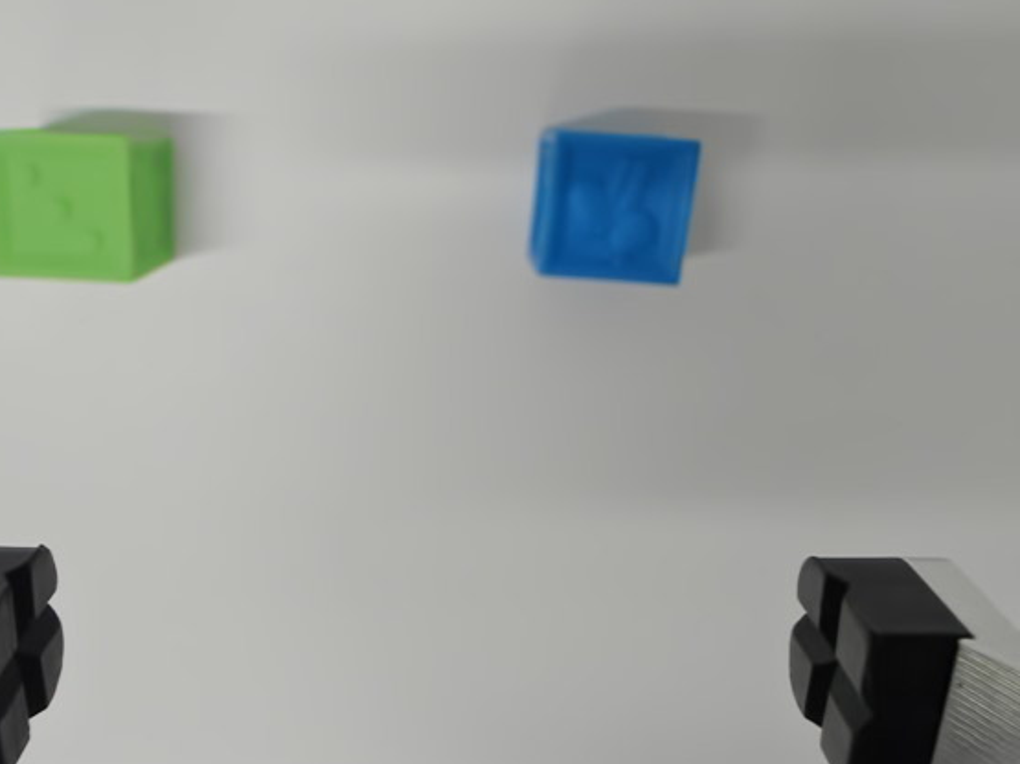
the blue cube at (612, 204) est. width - 2.3 inches
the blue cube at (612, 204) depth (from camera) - 13.9 inches
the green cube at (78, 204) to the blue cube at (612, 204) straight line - 7.9 inches
